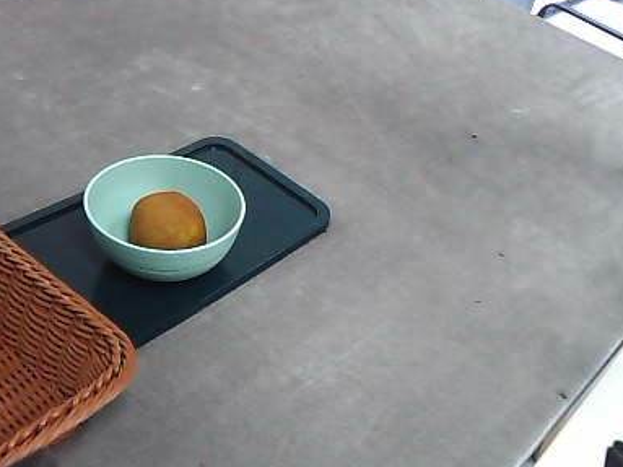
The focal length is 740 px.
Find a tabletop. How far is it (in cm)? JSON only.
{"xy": [453, 189], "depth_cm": 74.8}
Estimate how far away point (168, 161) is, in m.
0.614
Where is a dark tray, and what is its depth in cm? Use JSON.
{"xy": [274, 215], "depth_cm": 66.8}
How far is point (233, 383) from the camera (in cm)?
52.8
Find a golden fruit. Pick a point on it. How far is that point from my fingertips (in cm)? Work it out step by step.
Where the fingertips would meet: pixel (340, 466), depth: about 12.3 cm
Golden fruit: pixel (168, 220), depth: about 56.8 cm
Forward = object depth - fingertip depth = 56.8 - 12.3 = 44.5 cm
Right of the fingertips: about -12.9 cm
Down from the fingertips: about -8.2 cm
Straight-line distance = sqrt(forward^2 + right^2 + down^2) = sqrt(44.5^2 + (-12.9)^2 + (-8.2)^2) = 47.1 cm
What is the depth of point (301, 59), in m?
0.893
